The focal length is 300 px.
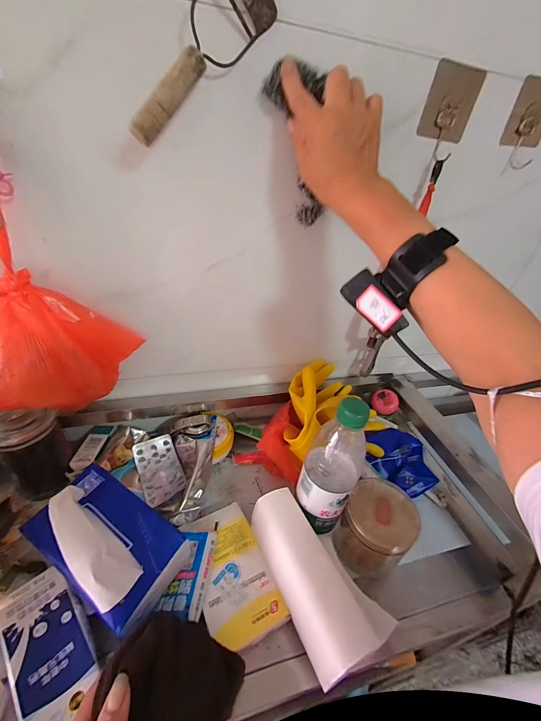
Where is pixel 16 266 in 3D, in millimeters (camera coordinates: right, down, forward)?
(-267, -99, 315)

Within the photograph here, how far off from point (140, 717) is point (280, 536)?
6.56 inches

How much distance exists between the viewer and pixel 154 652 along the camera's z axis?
254 mm

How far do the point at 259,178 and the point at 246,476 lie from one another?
0.414 m

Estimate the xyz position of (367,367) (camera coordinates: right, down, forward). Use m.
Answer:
(0.170, 0.012, 0.524)

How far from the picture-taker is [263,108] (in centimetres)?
30.3

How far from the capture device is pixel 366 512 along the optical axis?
353mm

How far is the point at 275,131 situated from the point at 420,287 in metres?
0.224

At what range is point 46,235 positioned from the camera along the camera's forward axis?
0.317 m

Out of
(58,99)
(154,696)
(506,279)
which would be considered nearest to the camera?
(154,696)

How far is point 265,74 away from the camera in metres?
0.288

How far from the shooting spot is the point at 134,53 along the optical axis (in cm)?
26.5

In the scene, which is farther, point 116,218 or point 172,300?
point 172,300

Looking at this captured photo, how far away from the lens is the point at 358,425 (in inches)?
11.91

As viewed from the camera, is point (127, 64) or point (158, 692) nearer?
point (158, 692)

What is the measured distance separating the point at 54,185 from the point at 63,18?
12.6 cm

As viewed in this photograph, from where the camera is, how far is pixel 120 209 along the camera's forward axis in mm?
327

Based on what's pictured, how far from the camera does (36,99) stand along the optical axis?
0.261 metres

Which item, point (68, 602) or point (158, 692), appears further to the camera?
point (68, 602)

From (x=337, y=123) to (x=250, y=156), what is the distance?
0.335 ft

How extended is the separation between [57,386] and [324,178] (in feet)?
1.200

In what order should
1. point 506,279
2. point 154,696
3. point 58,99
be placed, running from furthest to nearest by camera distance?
1. point 506,279
2. point 58,99
3. point 154,696

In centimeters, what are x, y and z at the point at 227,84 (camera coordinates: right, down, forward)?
(-4.2, -26.7, 28.9)
